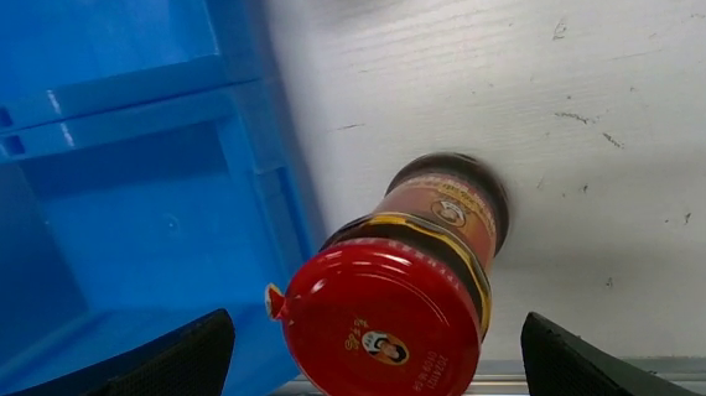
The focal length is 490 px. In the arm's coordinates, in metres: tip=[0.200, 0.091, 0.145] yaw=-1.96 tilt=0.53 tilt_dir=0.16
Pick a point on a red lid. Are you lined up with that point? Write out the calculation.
Red lid: at (380, 324)
Where the gripper would land: (376, 323)
Error right in the image: about 0.002 m
Error up in the image: about 0.001 m
Image right, in the arm's axes = (cos(yaw), sin(yaw)) = (cos(-1.96), sin(-1.96)) = (-0.379, -0.925)
Image up, in the arm's axes = (-sin(yaw), cos(yaw)) = (0.925, -0.379)
Move = error right * image right + error up * image up = 0.002 * (-0.379, -0.925) + 0.001 * (0.925, -0.379) = (0.000, -0.002) m
Target = tip + move = (0.200, 0.091) + (0.000, -0.002) = (0.200, 0.089) m
Length of the move = sqrt(0.000^2 + (-0.002)^2) = 0.002 m
Lined up (within 0.02 m)? 0.002 < 0.02, so yes
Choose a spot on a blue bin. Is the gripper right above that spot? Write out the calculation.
Blue bin: at (152, 215)
Where the gripper would land: (376, 323)
Error right in the image: about -0.208 m
Error up in the image: about -0.029 m, after correcting for the viewing angle (in raw pixels, the point is above the landing spot)
Image right, in the arm's axes = (cos(yaw), sin(yaw)) = (cos(-1.96), sin(-1.96)) = (-0.379, -0.925)
Image up, in the arm's axes = (-sin(yaw), cos(yaw)) = (0.925, -0.379)
Move = error right * image right + error up * image up = -0.208 * (-0.379, -0.925) + (-0.029) * (0.925, -0.379) = (0.052, 0.203) m
Target = tip + move = (0.200, 0.091) + (0.052, 0.203) = (0.252, 0.294) m
Length of the move = sqrt(0.052^2 + 0.203^2) = 0.210 m
Lined up (within 0.02 m)? 0.210 >= 0.02, so no
